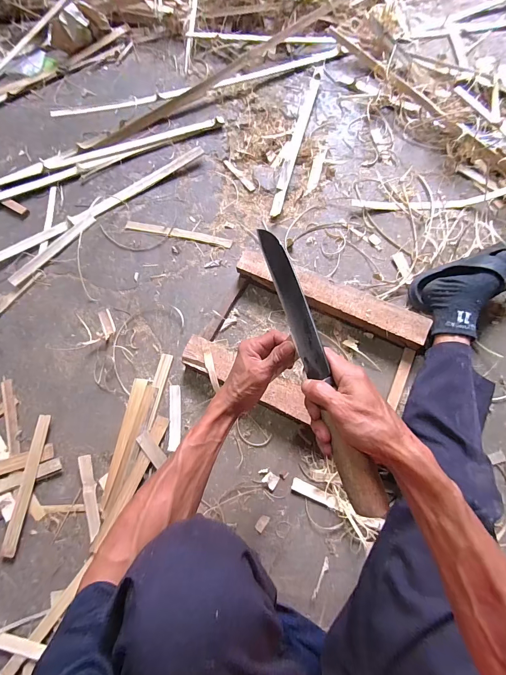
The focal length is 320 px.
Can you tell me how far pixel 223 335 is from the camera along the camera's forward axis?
0.652 meters

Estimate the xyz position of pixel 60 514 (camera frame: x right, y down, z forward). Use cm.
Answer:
(-33.4, 30.7, 55.7)

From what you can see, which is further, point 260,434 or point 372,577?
point 260,434

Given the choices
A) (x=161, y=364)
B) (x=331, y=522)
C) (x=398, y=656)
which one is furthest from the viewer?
(x=161, y=364)

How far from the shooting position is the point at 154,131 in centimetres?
83.7

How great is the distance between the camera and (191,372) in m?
0.631

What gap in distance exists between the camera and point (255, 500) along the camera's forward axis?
554 millimetres

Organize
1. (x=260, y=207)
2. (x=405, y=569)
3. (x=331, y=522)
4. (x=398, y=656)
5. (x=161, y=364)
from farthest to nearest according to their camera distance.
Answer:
(x=260, y=207) → (x=161, y=364) → (x=331, y=522) → (x=405, y=569) → (x=398, y=656)

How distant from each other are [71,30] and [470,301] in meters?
1.229

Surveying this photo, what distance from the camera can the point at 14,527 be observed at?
0.549 metres

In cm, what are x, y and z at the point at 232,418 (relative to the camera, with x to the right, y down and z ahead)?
(-2.4, 9.4, 37.6)

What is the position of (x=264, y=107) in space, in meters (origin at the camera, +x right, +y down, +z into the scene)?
(0.031, -0.614, 0.857)

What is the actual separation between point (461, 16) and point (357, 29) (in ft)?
1.101

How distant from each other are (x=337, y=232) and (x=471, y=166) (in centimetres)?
34.9

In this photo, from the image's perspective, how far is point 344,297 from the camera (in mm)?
614

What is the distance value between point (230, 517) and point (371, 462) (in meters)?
0.354

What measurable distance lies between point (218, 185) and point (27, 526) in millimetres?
796

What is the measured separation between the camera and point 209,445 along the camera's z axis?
1.169 ft

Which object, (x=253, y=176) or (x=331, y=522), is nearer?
(x=331, y=522)

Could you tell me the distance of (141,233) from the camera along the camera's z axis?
0.743 meters

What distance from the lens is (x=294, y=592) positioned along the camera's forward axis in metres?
0.507

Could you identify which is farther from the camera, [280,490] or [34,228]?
[34,228]

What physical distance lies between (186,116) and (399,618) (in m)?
1.085
